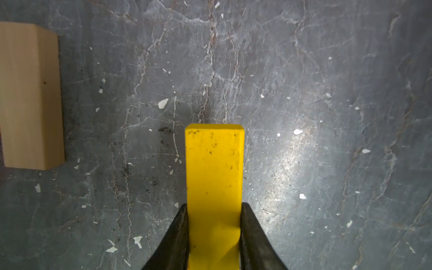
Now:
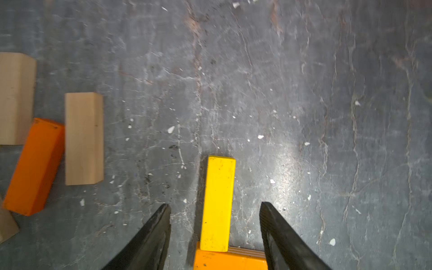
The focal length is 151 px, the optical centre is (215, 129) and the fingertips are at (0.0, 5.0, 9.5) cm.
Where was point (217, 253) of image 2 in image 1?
out of view
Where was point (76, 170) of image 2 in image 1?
[18, 146]
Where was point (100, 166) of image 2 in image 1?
[58, 144]
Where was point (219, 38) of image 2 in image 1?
out of view
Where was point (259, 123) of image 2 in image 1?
[300, 111]
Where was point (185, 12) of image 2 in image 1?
out of view
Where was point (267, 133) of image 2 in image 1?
[309, 128]
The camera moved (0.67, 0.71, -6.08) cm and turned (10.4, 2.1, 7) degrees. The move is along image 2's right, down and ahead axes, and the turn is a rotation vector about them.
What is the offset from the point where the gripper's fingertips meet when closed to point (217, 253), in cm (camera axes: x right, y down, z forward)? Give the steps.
Same point in image 1: out of view, so can't triangulate
Estimated depth: about 15.6 cm
Right of the camera: about 0.2 cm
Down from the camera: about 12.1 cm
From the fingertips = (right, down, depth) - fingertips = (0.2, 12.1, 15.6) - (0.0, 5.0, 9.5) = (0.2, 7.1, 6.1) cm
Between the fingers? no
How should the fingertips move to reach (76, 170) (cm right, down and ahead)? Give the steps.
Same point in image 1: (18, 146)
Lens distortion: small
Without the rotation = (18, 146) rotated by (-10.4, -2.1, -7) degrees = (-4, 204)
Disparity in x = -4 - 76 = -80 px
Pixels from centre = -4 - 215 = -219 px
Depth = (focal length * move right - pixels from centre * move ahead) / disparity = (151 * 0.67 - (-219) * (-6.08)) / (-80) = (101.17 - 1331.52) / (-80) = -1230.35 / (-80) = 15.4 cm
Right of the camera: about -14.2 cm
Down from the camera: about 4.0 cm
From the fingertips = (right, down, depth) - fingertips = (-14.2, 4.0, 15.4) - (0.0, 5.0, 9.5) = (-14.2, -1.0, 5.9) cm
Between the fingers? no
